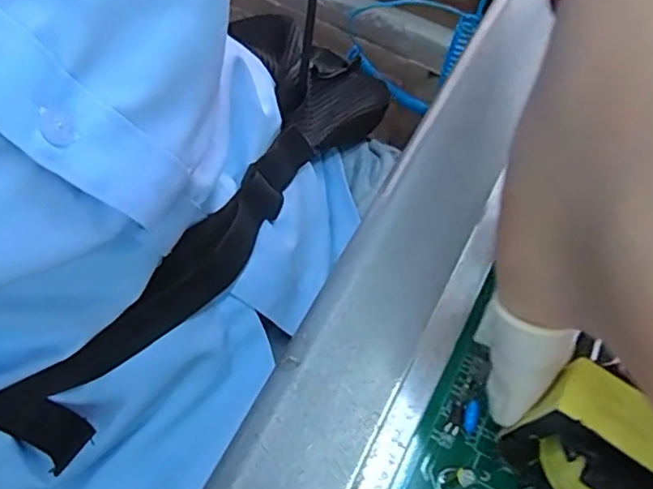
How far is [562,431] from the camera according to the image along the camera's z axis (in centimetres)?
14.5

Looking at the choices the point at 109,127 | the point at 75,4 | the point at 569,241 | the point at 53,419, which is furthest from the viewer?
the point at 53,419

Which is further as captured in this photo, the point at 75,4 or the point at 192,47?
the point at 192,47

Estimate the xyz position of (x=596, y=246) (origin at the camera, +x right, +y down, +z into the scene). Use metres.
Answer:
(0.051, 0.000, 0.115)

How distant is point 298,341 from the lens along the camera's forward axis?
7.56 inches

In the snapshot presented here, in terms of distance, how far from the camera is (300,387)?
184mm

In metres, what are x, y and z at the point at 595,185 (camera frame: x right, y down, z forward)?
(0.051, -0.011, 0.115)

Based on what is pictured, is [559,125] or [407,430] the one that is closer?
[559,125]

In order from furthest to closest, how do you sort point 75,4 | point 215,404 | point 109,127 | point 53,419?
1. point 215,404
2. point 53,419
3. point 109,127
4. point 75,4

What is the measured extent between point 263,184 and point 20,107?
168mm

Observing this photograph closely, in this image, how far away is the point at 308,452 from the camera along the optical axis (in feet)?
0.573

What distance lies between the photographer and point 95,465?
0.993 ft

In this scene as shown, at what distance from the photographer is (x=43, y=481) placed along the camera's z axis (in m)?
0.289

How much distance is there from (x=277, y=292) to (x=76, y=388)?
4.47 inches

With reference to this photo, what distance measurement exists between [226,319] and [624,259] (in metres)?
0.234

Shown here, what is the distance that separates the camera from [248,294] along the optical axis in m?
0.321

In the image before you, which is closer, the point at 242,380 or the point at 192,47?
the point at 192,47

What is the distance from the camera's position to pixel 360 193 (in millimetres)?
397

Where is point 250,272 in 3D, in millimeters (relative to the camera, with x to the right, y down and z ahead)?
(-41, 15, 322)

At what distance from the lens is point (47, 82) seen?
17.4 centimetres

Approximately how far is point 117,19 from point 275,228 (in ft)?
0.559

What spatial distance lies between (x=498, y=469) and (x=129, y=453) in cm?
20.0

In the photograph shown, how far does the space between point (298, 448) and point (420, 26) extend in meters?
0.527
